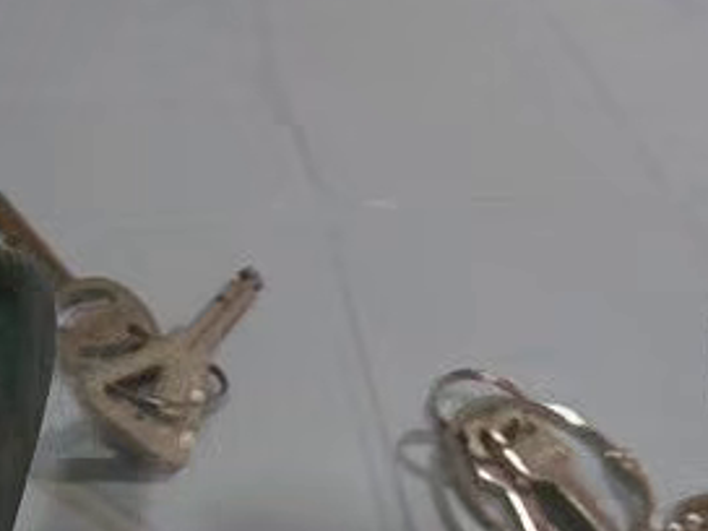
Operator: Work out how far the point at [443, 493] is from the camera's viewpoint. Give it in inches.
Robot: Approximately 7.0in.
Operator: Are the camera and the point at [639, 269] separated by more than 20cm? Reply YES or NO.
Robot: YES
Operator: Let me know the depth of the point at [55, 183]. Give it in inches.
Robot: 8.5in.
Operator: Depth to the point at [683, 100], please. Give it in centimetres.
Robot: Its depth is about 33.2cm.
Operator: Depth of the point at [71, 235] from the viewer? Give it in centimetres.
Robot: It's about 20.4cm away.
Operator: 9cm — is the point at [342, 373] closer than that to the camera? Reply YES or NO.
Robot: NO
